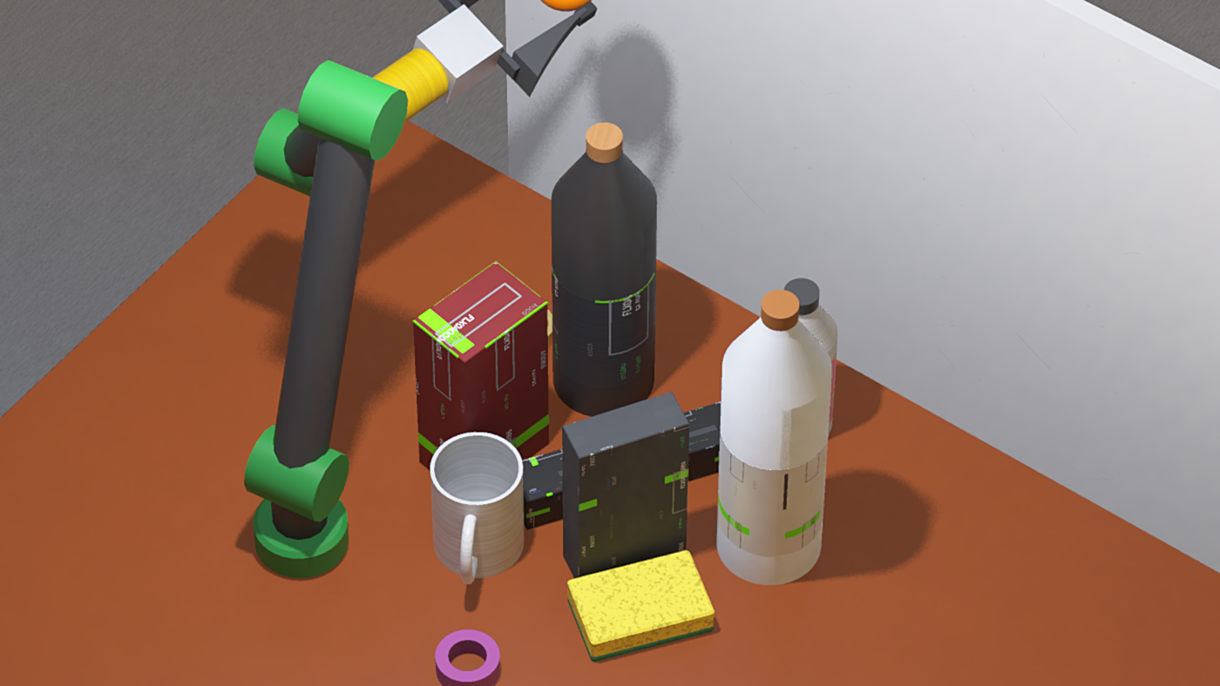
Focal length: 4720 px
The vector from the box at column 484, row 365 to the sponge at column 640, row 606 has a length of 0.8 feet.
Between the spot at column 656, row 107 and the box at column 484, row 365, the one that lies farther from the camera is the spot at column 656, row 107.
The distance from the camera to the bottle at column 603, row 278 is 12.8 feet.
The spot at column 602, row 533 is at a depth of 12.8 feet.
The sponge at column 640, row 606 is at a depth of 12.8 feet.
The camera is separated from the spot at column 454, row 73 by 12.9 feet.
